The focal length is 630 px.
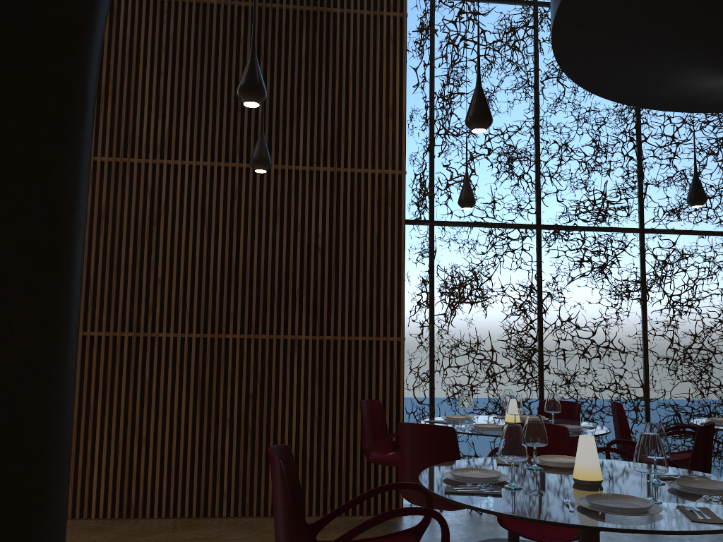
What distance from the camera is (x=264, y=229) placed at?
22.9ft

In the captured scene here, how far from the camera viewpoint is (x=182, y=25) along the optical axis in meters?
7.18

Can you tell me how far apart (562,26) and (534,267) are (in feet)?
11.9

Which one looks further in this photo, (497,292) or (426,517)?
(497,292)

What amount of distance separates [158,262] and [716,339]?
22.5ft

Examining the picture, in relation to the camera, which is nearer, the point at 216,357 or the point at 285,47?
the point at 216,357

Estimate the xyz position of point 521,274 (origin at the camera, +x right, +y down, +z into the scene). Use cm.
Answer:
(197, -16, 773)

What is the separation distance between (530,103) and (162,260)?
16.2 feet

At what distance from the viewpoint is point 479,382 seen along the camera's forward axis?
297 inches

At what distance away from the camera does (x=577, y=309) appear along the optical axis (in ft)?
25.4

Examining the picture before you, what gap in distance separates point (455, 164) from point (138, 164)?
12.3 ft

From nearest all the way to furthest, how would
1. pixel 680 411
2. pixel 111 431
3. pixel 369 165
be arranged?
pixel 111 431 < pixel 369 165 < pixel 680 411

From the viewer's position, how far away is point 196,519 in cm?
653

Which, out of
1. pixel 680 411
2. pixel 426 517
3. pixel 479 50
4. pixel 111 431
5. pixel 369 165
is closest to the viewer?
pixel 426 517

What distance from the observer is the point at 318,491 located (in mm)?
6798

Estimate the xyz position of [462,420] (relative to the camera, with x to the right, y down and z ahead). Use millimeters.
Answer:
(947, 1254, 5892)

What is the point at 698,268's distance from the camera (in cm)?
771

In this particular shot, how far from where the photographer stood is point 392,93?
7.30 m

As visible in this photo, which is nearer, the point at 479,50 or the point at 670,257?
the point at 479,50

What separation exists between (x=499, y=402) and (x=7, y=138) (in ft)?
21.9

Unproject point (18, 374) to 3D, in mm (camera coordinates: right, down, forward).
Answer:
(-749, 189, 1368)

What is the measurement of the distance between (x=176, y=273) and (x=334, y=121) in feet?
8.16

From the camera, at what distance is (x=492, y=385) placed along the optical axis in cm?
754
